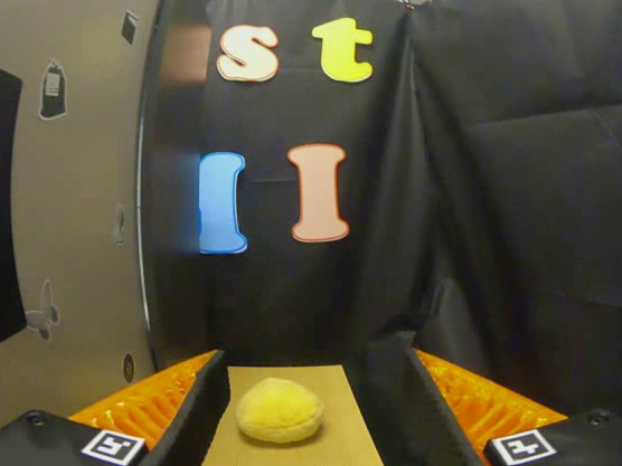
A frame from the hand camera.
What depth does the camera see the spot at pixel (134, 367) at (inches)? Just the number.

13.9

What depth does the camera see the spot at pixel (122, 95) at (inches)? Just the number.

12.7

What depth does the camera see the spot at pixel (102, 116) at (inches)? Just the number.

11.3

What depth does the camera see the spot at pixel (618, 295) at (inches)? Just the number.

15.7

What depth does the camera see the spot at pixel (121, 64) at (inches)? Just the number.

12.0

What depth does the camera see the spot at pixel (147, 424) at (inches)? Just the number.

3.4

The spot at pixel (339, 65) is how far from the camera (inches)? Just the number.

37.2

